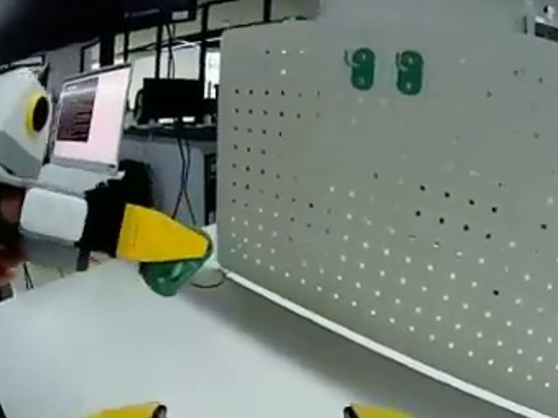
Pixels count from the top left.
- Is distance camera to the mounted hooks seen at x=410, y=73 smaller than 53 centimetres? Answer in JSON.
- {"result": true}
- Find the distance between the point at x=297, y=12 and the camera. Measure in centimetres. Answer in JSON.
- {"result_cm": 356.1}
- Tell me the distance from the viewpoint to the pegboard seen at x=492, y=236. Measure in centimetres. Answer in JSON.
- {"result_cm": 28.6}
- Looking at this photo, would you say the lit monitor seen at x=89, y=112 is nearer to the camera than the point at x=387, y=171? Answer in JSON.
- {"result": false}
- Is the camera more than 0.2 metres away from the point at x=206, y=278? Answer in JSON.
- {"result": true}
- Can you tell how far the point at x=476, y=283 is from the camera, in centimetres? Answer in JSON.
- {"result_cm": 30.3}
